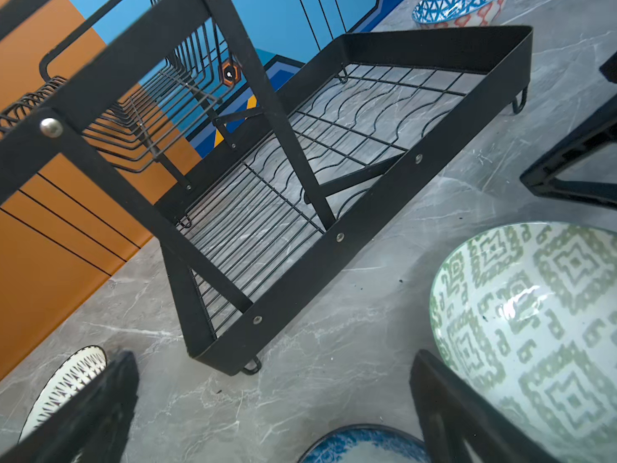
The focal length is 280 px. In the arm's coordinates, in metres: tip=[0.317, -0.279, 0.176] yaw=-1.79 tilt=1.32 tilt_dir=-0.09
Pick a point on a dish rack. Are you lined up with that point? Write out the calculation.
Dish rack: pixel (259, 223)
Going straight down, the gripper lands at: (360, 435)
Gap right in the image ≈ -0.101 m
Gap up in the image ≈ 0.239 m
Image right, in the arm's axes = (cos(yaw), sin(yaw)) = (cos(-1.79), sin(-1.79)) = (-0.217, -0.976)
Image up, in the arm's axes = (-sin(yaw), cos(yaw)) = (0.976, -0.217)
Move = gap right × image right + gap up × image up = -0.101 × (-0.217, -0.976) + 0.239 × (0.976, -0.217) = (0.255, 0.047) m
Goal = tip + move = (0.317, -0.279) + (0.255, 0.047) = (0.572, -0.232) m
Length of the move = √(0.255² + 0.047²) = 0.259 m
Lined up (within 0.02 m)? 0.259 ≥ 0.02, so no
